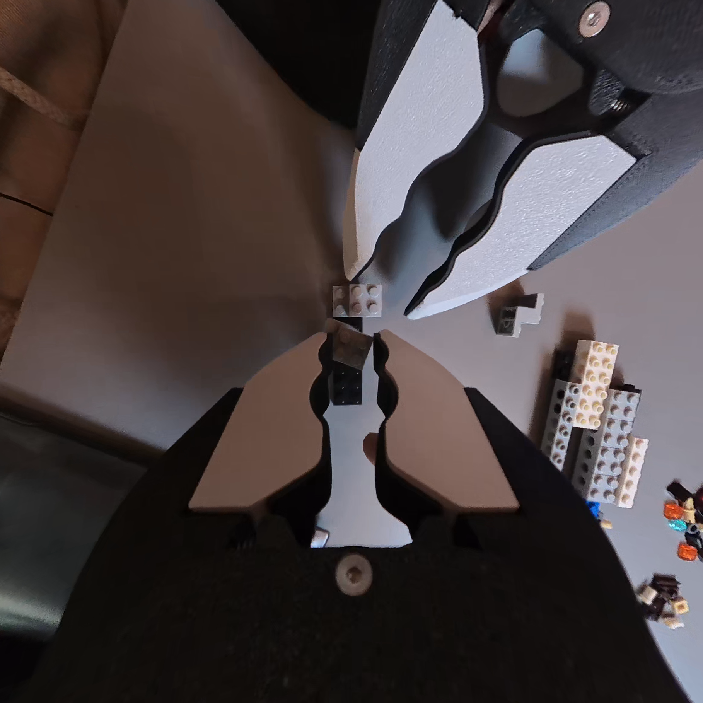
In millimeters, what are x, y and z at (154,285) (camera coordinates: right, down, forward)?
(-101, -34, 162)

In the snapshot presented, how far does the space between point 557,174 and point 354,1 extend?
12.5 centimetres

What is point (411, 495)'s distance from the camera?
0.220ft

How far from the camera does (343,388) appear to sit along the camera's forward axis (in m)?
0.16

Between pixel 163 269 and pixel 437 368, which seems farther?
pixel 163 269

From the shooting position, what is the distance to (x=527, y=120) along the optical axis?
0.544 feet

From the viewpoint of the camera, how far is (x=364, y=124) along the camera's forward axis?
10.3 cm

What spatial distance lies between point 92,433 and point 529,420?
0.801ft

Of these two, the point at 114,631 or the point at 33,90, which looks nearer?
the point at 114,631

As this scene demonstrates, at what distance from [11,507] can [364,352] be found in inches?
7.45

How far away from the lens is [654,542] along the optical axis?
0.20m

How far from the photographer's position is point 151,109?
6.09 inches

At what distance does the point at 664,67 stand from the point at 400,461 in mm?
113

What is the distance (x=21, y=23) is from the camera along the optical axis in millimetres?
127

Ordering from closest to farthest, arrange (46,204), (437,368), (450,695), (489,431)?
(450,695), (489,431), (437,368), (46,204)

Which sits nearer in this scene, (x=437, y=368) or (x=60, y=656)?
(x=60, y=656)

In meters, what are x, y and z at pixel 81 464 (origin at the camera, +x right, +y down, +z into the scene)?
(-0.135, 0.057, 0.157)

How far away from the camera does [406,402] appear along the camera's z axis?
0.292 feet

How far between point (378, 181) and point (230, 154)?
0.304 ft

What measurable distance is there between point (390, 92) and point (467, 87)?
2.2 centimetres

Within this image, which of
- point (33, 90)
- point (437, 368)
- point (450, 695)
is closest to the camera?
point (450, 695)

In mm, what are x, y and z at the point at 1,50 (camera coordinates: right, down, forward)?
(-136, -117, 125)

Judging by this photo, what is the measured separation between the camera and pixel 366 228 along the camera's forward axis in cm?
12.5
